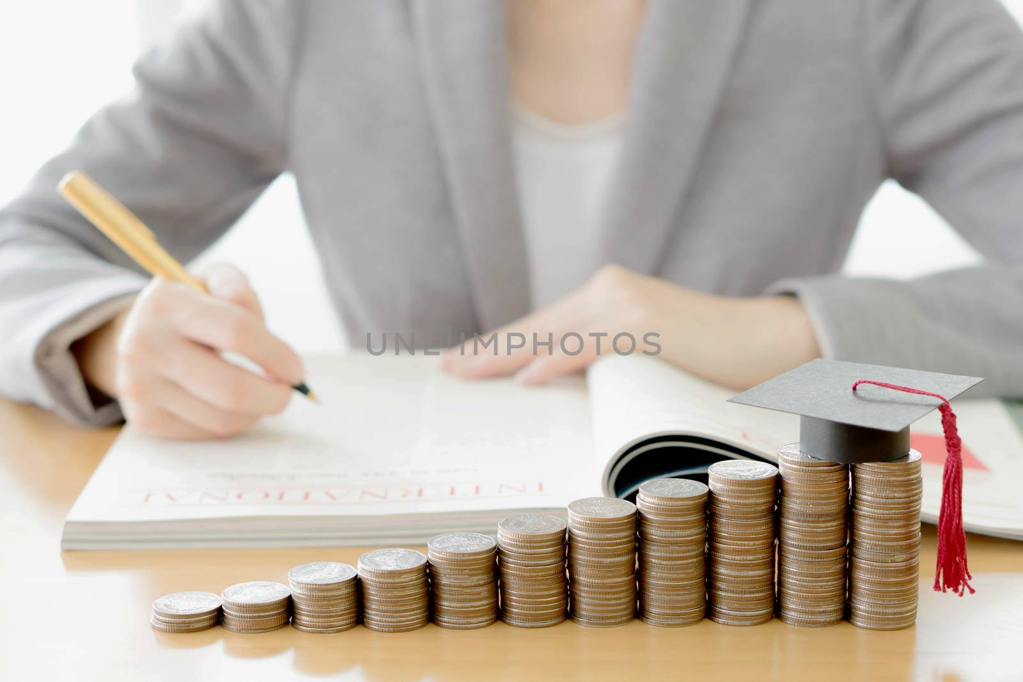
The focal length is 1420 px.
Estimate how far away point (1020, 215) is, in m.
0.843
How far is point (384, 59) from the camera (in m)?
0.909
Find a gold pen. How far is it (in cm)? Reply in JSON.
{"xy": [131, 236], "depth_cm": 67.0}
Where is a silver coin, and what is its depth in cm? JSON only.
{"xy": [674, 488], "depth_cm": 47.5}
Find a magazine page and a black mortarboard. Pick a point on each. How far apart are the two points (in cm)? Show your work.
Magazine page: at (362, 452), depth ≈ 61.6 cm
Black mortarboard: at (850, 409), depth ≈ 44.8 cm
Gap in the image plane ≈ 17.3 cm
Depth gap = 61.6 - 44.8 = 16.8 cm
Straight-line distance = √(gap in the image plane² + depth gap²) = √(17.3² + 16.8²) = 24.1 cm
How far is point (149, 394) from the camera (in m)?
0.634
